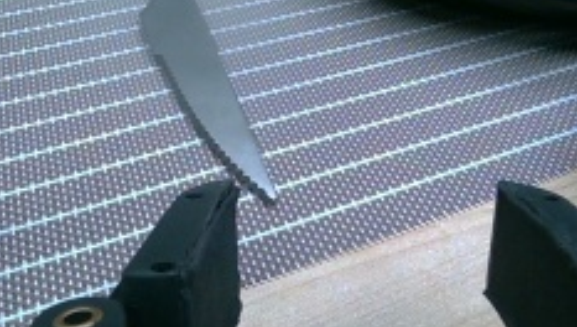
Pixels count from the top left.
Give an estimate of the distance between the point at (469, 65) and the point at (355, 162). Use m.
Answer:
0.062 m
Is the separation between the point at (105, 102) and the camera under 0.4 m? Return a boolean.
Answer:
true
In three-dimensional space, how far apart are the point at (305, 8) and the point at (558, 139)? Use m.
Answer:
0.102 m
closer to camera: the point at (355, 162) or the point at (469, 65)?
Answer:
the point at (355, 162)
